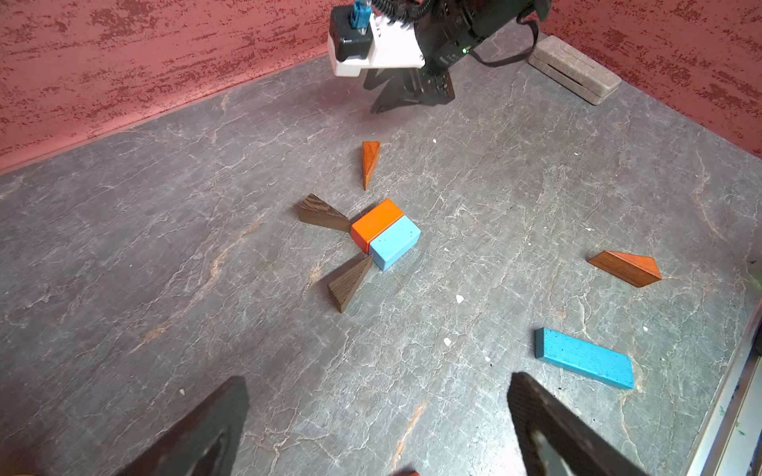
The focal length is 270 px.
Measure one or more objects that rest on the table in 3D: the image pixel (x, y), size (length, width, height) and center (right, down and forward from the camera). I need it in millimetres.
- light blue block: [394, 242]; [58, 32, 29]; [15, 10, 317] mm
- orange block: [369, 227]; [60, 28, 30]; [-7, -11, 326] mm

